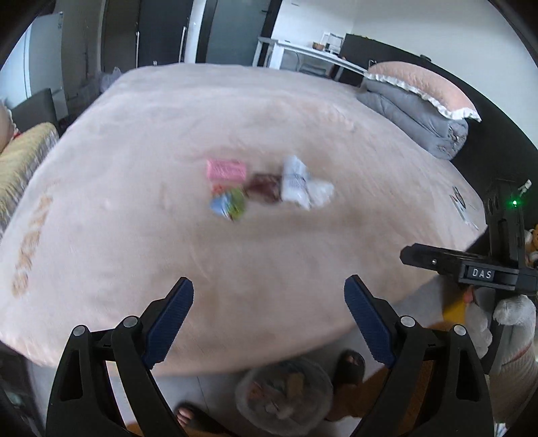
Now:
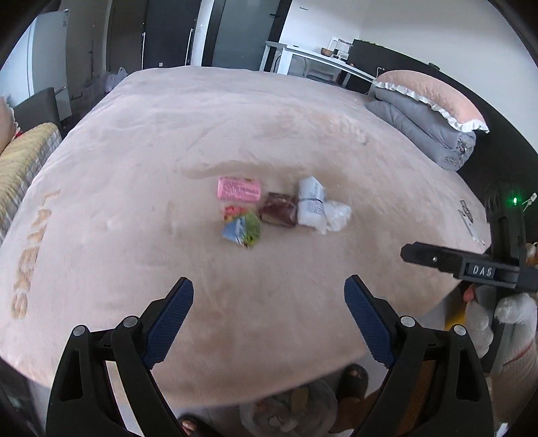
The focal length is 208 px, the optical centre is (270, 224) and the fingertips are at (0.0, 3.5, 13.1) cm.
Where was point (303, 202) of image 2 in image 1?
[287, 181]
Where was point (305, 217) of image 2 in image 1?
[288, 194]
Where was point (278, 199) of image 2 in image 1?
[264, 178]
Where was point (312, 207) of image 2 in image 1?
[295, 185]
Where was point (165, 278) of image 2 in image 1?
[157, 248]
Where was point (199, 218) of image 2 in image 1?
[189, 196]
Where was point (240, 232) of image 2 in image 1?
[226, 207]
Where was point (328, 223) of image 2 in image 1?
[310, 199]
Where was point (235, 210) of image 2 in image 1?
[223, 188]
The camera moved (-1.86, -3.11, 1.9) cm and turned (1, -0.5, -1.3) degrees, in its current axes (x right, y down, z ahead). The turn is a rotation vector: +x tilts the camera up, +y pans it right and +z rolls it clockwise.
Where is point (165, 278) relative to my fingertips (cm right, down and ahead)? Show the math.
Match in image 1: (157, 248)
Lens distortion: too large to triangulate
Depth by eye: about 21.2 cm
Right of the camera: about -12.1 cm
Down from the camera: about 6.2 cm
Offset = (right, down, depth) - fingertips = (-12.1, 6.2, 21.2) - (0.0, 3.5, 13.1) = (-12.1, 2.7, 8.1) cm
Between the fingers? no
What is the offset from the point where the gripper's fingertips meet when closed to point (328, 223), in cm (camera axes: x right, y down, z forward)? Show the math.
Match in image 1: (310, 199)
Lens distortion: small
With the camera's turn undone = (310, 199) rotated by (-1, 0.5, 1.3) degrees = (312, 204)
Disparity in y = 204 - 223 = -19 px
Pixels from centre = 204 - 224 = -20 px
Depth = (focal length * move down - pixels from centre * move ahead) / disparity = (208 * (-3.11) - (-20) * 1.9) / (-19) = (-646.88 - (-38)) / (-19) = -608.88 / (-19) = 32.0 cm
Right of the camera: about 9.1 cm
Down from the camera: about -0.2 cm
Offset = (right, down, depth) - fingertips = (9.1, -0.2, 32.0) - (0.0, 3.5, 13.1) = (9.1, -3.7, 18.9) cm
Between the fingers? no
